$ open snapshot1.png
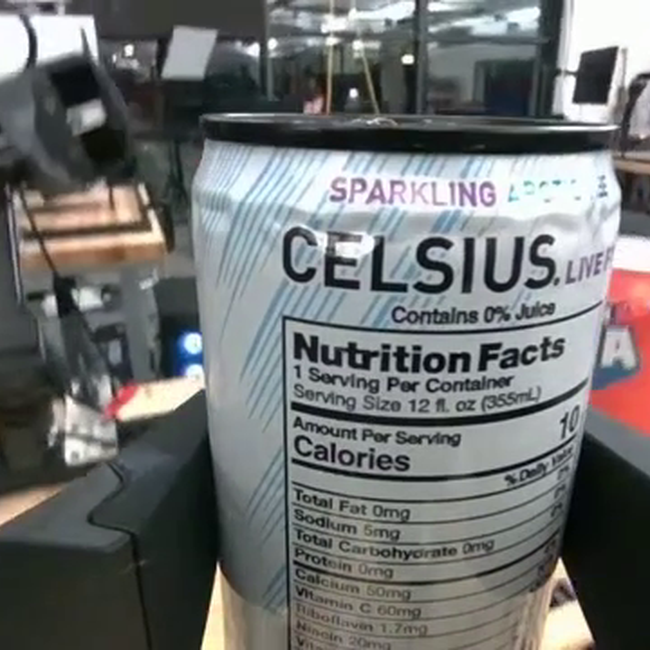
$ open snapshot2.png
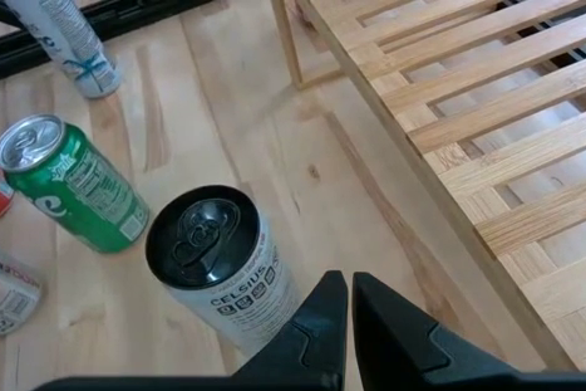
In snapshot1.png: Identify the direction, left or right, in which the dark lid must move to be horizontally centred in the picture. left
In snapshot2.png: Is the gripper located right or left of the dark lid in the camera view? right
